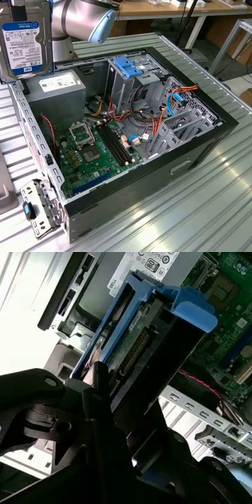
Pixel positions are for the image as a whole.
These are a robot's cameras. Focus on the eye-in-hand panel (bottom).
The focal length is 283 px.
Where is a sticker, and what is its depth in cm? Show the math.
Position in the image: (158, 257)
Opposite edges: (124, 254), (163, 278)
Span in pixels = √((163 - 124)² + (278 - 254)²) = 46 px
Physical span ≈ 4.3 cm
Distance from the camera = focal length × physical span / span in pixels = 283 × 4.3 / 46 = 26.5 cm
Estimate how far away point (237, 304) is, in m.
0.411
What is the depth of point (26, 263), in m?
0.403
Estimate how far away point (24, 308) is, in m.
0.436
